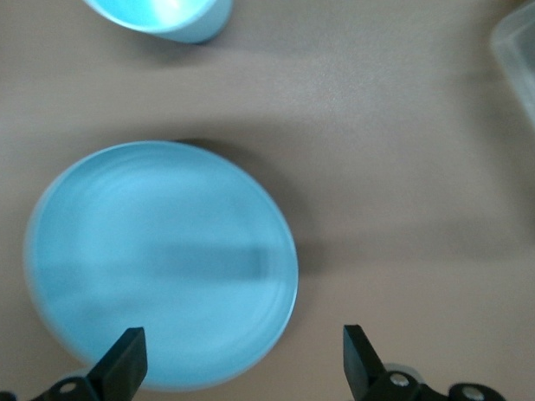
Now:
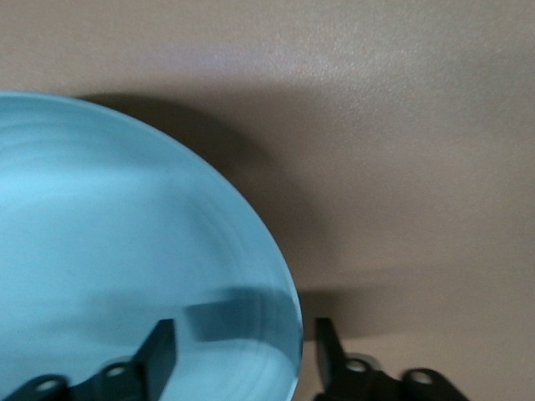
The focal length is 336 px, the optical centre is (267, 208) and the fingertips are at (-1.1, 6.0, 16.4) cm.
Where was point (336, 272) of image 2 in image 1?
[318, 232]
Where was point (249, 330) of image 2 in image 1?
[266, 269]
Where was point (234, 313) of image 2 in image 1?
[258, 257]
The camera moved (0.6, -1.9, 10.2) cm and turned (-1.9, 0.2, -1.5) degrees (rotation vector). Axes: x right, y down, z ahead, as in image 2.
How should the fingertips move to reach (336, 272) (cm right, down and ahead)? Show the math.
Same point in image 1: (318, 232)
Lens distortion: small
With the camera's turn undone = (318, 232) rotated by (1.9, -0.2, 1.5) degrees = (316, 222)
Parallax in y = 222 - 272 = -50 px
Pixels from centre = 222 - 208 = 14 px
Depth = (focal length * move down - pixels from centre * move ahead) / parallax = (336 * (-1.9) - 14 * 10.2) / (-50) = (-638.4 - 142.8) / (-50) = -781.2 / (-50) = 15.6 cm
Right of the camera = (x - centre x) * depth / focal length = (336 - 267) * 15.6 / 336 = 3.2 cm
Down from the camera = (y - centre y) * depth / focal length = (272 - 208) * 15.6 / 336 = 3.0 cm
Offset = (right, down, depth) - fingertips = (3.2, 3.0, 15.6) - (-1.1, 6.0, 16.4) = (4.3, -3.0, -0.8) cm
Is that point where the fingertips would close? no
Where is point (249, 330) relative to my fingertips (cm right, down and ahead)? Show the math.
Same point in image 1: (266, 269)
Lens distortion: small
With the camera's turn undone = (266, 269) rotated by (1.9, -0.2, 1.5) degrees = (263, 257)
Parallax in y = 257 - 330 = -73 px
Pixels from centre = 257 - 208 = 49 px
Depth = (focal length * move down - pixels from centre * move ahead) / parallax = (336 * (-1.9) - 49 * 10.2) / (-73) = (-638.4 - 499.8) / (-73) = -1138.2 / (-73) = 15.6 cm
Right of the camera = (x - centre x) * depth / focal length = (249 - 267) * 15.6 / 336 = -0.8 cm
Down from the camera = (y - centre y) * depth / focal length = (330 - 208) * 15.6 / 336 = 5.7 cm
Offset = (right, down, depth) - fingertips = (-0.8, 5.7, 15.6) - (-1.1, 6.0, 16.4) = (0.3, -0.3, -0.8) cm
Is that point where the fingertips would close? yes
